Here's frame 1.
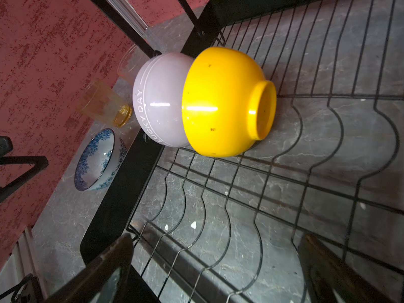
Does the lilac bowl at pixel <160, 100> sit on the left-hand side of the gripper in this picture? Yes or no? Yes.
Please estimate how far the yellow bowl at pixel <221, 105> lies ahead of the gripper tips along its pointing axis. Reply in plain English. 78 mm from the fingertips.
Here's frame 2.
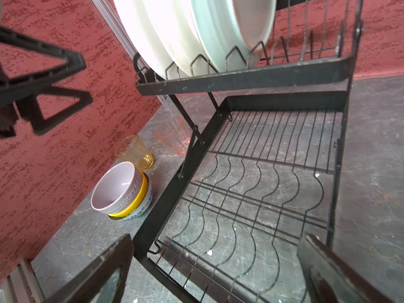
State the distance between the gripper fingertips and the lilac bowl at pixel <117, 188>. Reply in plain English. Something like 402 mm.
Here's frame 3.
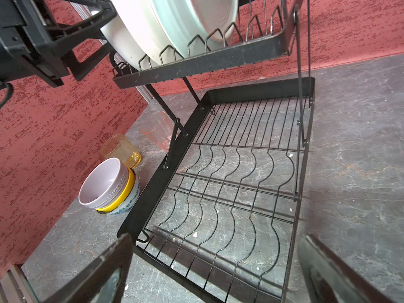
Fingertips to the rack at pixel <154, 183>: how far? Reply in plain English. About 307 mm straight-line.
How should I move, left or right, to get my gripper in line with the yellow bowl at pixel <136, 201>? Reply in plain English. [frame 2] Confirmed: left.
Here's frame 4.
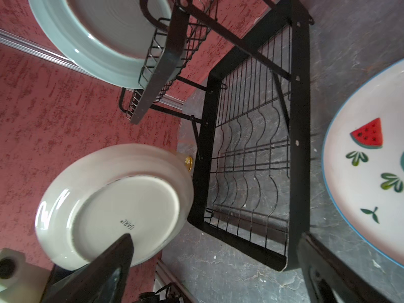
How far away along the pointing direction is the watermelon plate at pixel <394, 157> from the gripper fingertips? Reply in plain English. The watermelon plate at pixel <394, 157> is 95 mm ahead.
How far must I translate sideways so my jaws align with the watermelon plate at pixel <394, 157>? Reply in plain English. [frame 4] Roughly 196 mm to the right for the watermelon plate at pixel <394, 157>.
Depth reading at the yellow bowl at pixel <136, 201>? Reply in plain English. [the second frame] Somewhere near 371 mm.
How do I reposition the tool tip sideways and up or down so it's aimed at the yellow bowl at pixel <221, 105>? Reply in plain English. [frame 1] Jog 8 mm to the right and 53 mm up.
